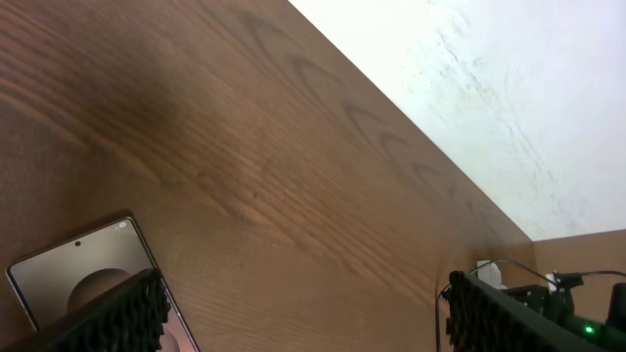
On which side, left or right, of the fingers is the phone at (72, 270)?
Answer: left
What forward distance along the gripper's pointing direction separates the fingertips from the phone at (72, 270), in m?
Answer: 0.097
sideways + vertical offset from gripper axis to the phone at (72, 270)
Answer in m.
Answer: left 0.169; down 0.083
